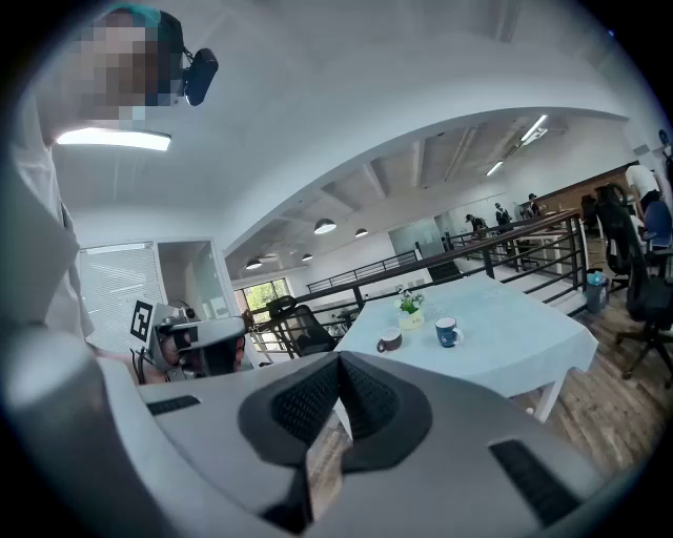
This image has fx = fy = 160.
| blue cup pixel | [446, 333] |
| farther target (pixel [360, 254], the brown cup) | Pixel [360, 254] |
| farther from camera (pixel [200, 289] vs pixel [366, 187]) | Pixel [366, 187] |
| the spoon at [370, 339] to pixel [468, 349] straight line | Not in frame |
